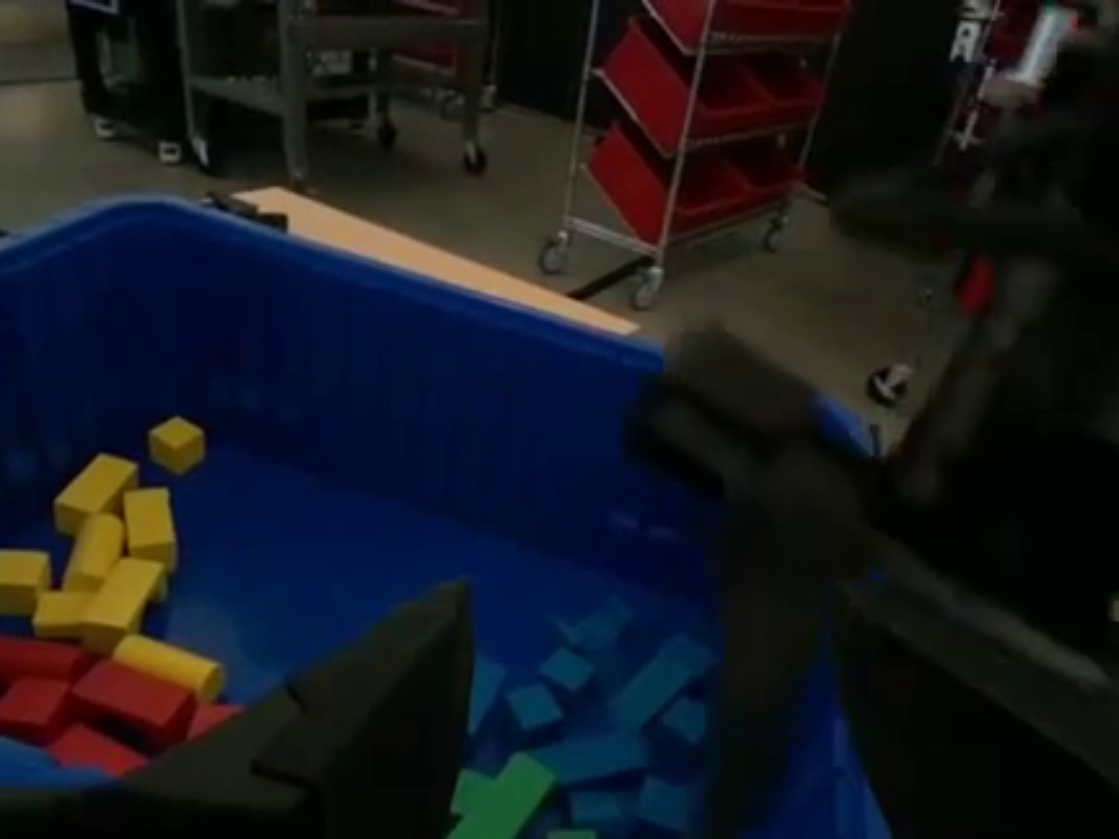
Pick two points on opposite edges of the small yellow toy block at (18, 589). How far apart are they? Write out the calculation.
True size ≈ 4.2 cm
Edge pixels: (18, 550), (18, 615)
Size in the image = 615 - 550 = 65 px
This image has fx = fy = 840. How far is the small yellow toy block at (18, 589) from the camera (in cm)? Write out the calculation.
Depth = focal length * true size / size in the image = 840 * 4.2 / 65 = 54.3 cm
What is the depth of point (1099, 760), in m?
0.063
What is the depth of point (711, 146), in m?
2.984
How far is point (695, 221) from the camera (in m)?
3.108
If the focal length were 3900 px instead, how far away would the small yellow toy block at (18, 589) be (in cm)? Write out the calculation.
Depth = focal length * true size / size in the image = 3900 * 4.2 / 65 = 252.0 cm
